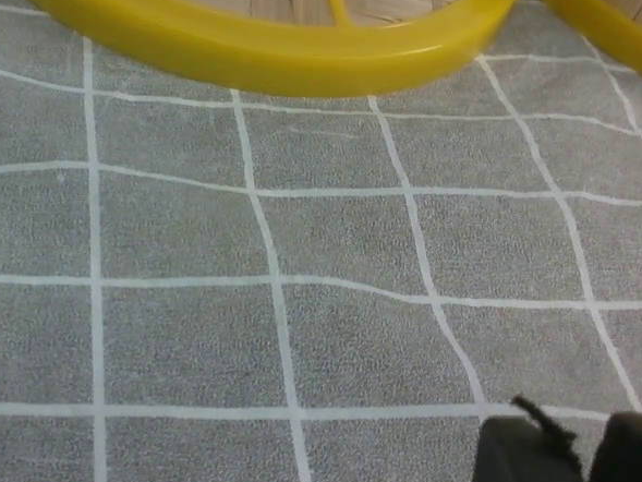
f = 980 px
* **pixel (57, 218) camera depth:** 26.6 cm
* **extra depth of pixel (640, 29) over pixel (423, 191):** 8.0 cm
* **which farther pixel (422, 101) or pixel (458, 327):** Pixel (422, 101)
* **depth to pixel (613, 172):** 35.1 cm
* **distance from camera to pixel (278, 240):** 28.5 cm
